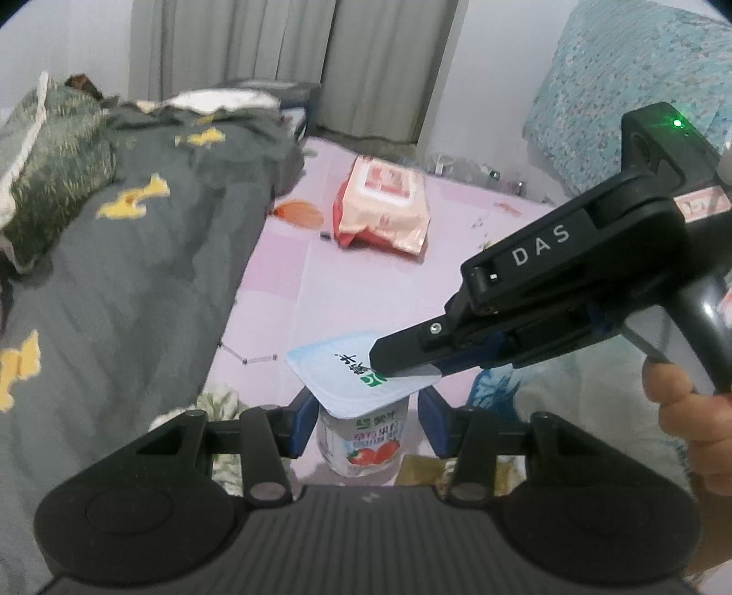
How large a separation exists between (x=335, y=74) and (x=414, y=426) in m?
2.267

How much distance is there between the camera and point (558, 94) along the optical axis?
1.336 m

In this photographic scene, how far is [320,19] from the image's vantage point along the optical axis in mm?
1517

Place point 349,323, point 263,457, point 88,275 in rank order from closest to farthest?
point 263,457
point 88,275
point 349,323

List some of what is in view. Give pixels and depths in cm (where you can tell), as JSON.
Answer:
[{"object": "yogurt cup", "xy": [362, 442], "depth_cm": 13.9}, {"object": "pink sheet", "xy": [366, 284], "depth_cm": 34.9}, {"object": "blue patterned fabric", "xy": [632, 101]}, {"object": "pale blue foil lid", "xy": [339, 380], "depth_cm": 13.7}, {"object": "green pillow", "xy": [51, 170]}]

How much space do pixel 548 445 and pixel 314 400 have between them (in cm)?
8.4

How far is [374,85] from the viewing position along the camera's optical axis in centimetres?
186.8

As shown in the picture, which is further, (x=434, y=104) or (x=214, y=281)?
(x=434, y=104)

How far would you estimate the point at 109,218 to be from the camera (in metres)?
0.230

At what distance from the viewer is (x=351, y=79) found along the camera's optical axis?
6.041 ft

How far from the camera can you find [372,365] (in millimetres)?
142

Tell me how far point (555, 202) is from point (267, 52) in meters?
1.948

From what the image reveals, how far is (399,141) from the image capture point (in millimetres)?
2151

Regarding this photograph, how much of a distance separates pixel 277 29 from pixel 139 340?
7.460 feet

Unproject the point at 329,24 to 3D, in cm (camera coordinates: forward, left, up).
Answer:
(153.9, 23.9, 177.0)

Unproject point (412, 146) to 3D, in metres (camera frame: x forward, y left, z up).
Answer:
(2.146, -0.302, 1.135)

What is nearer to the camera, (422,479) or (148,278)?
(422,479)

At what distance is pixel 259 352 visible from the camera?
0.256 m
